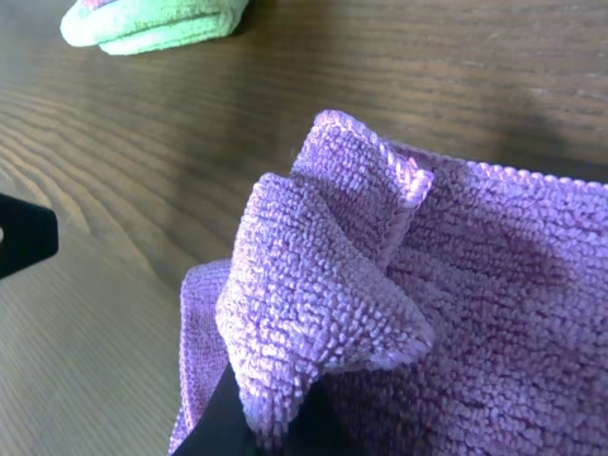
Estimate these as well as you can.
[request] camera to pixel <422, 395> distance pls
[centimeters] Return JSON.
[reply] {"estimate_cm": 10.3}
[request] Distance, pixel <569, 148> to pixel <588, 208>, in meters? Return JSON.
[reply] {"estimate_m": 0.036}
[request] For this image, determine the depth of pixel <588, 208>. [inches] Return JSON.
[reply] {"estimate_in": 4.4}
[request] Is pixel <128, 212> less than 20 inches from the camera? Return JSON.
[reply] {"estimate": true}
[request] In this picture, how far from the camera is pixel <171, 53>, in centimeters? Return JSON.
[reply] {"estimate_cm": 26.2}
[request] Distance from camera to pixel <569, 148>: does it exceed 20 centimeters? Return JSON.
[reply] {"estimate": false}
